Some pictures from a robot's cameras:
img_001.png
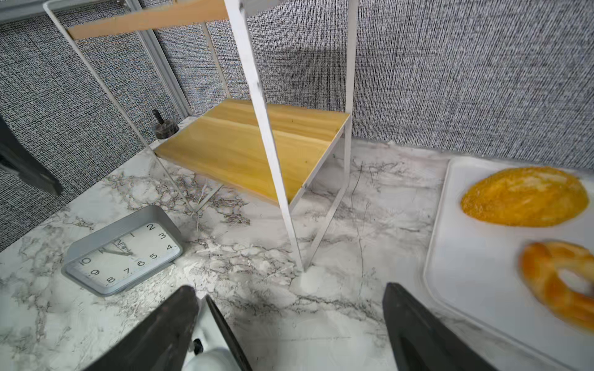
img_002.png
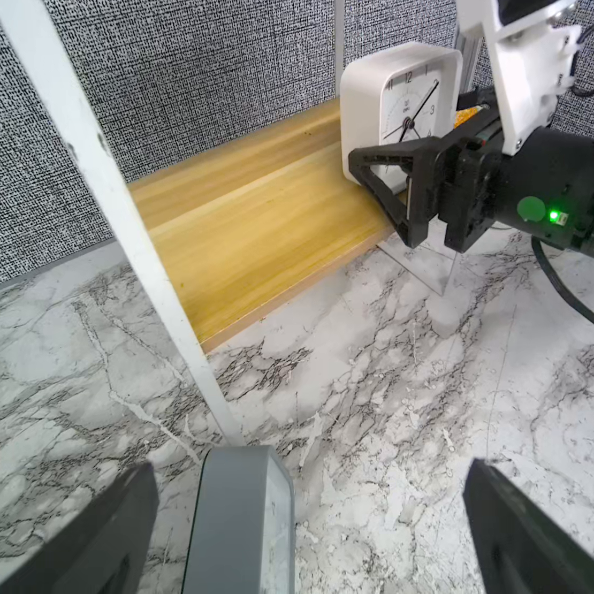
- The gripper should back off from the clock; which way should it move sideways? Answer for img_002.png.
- left
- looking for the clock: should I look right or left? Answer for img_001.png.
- left
